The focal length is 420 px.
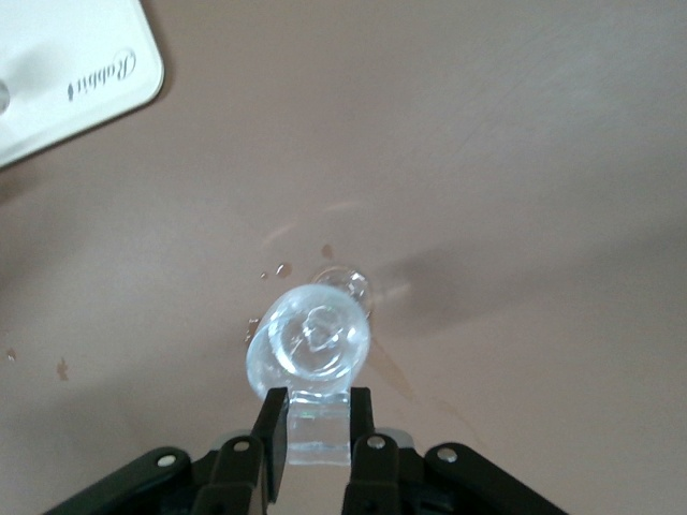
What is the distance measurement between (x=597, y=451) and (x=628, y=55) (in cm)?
39.3

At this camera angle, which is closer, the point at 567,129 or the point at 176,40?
the point at 567,129

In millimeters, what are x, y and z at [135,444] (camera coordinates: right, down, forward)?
(-249, 220, 489)

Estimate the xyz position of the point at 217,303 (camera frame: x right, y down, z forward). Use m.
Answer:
(-0.141, 0.048, 0.457)

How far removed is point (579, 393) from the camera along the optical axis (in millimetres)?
424

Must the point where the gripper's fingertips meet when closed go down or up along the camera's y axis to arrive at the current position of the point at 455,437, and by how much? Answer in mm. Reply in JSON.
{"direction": "down", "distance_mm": 132}

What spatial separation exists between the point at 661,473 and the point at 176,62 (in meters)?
0.659

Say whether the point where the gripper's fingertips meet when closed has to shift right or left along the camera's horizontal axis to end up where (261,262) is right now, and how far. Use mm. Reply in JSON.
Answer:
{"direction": "left", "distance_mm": 80}

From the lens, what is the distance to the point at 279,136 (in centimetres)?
42.9

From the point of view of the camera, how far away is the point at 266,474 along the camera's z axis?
12.3 cm

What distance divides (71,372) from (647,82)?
685 millimetres

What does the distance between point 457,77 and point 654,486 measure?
463 millimetres

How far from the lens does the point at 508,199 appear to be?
16.14 inches

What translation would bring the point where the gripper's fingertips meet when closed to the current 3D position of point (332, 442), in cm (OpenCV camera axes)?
(0.6, 0.5, -1.8)

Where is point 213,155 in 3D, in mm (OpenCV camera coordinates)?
(-141, -110, 439)

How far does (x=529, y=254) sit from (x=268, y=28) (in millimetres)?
348

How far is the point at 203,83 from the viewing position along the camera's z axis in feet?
1.414

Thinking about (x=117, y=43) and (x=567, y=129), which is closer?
(x=567, y=129)

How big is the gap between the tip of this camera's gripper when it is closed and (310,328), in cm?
13.4

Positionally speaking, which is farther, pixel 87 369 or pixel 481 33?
pixel 87 369

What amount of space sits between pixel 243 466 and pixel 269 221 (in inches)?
13.76

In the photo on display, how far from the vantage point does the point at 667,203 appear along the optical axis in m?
0.394

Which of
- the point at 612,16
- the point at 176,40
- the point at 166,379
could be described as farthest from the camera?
the point at 166,379

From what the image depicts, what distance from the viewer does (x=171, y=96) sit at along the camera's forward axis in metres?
0.437

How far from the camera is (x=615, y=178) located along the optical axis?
1.300 feet

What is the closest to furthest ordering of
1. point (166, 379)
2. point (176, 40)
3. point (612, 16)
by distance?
point (612, 16) < point (176, 40) < point (166, 379)

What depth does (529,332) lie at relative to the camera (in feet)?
1.387
